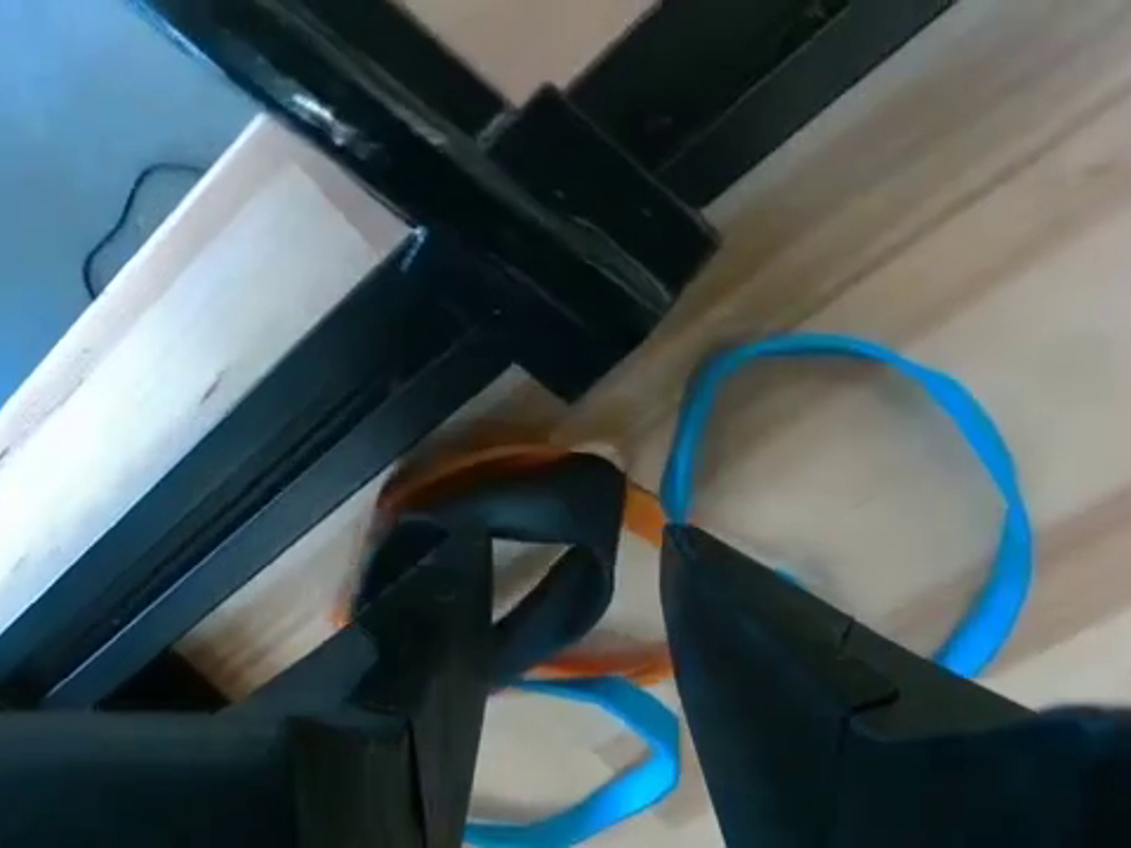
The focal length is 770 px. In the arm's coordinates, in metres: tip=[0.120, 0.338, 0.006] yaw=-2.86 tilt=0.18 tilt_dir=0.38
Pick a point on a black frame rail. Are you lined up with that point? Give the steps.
Black frame rail: pixel (550, 191)
Going straight down, the gripper lands at: (589, 547)
Gap right in the image ≈ -0.004 m
Gap up in the image ≈ 0.052 m
Image right, in the arm's axes = (cos(yaw), sin(yaw)) = (cos(-2.86), sin(-2.86)) = (-0.961, -0.278)
Image up, in the arm's axes = (-sin(yaw), cos(yaw)) = (0.278, -0.961)
Move = gap right · image right + gap up · image up = -0.004 · (-0.961, -0.278) + 0.052 · (0.278, -0.961) = (0.018, -0.049) m
Target = tip + move = (0.120, 0.338) + (0.018, -0.049) = (0.138, 0.289) m
Distance to move = √(0.018² + (-0.049)²) = 0.052 m
Lined up (within 0.02 m)? 0.052 ≥ 0.02, so no
